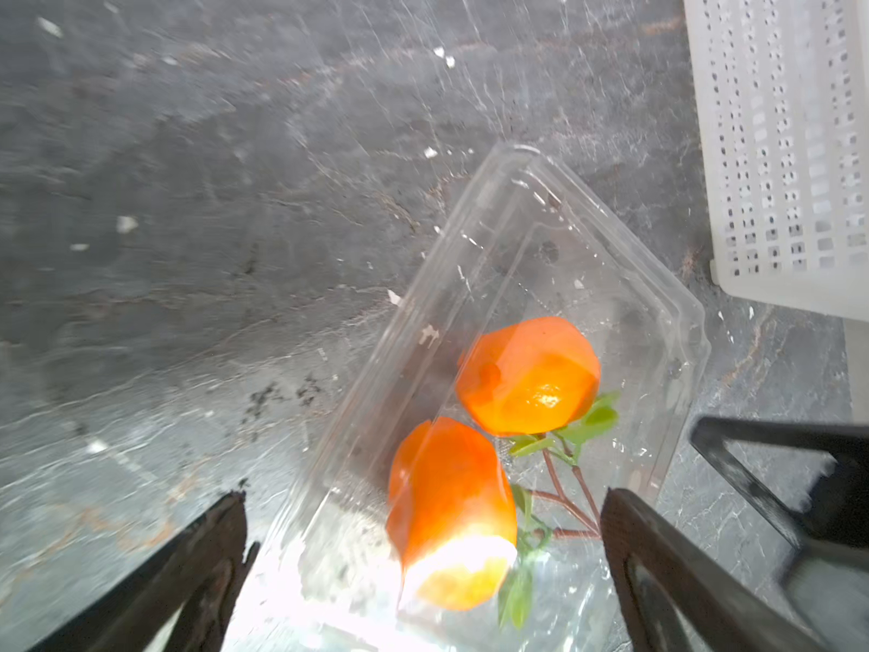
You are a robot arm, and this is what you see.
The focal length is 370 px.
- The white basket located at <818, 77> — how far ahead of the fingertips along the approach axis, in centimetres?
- Approximately 17.7cm
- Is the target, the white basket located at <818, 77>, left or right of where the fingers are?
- Right
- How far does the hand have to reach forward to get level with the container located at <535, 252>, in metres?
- Approximately 0.149m
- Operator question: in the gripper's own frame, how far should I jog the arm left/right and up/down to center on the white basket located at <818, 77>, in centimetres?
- 22.1cm to the right; 10.5cm up
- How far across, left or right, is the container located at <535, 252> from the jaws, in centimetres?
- 6.5cm to the right
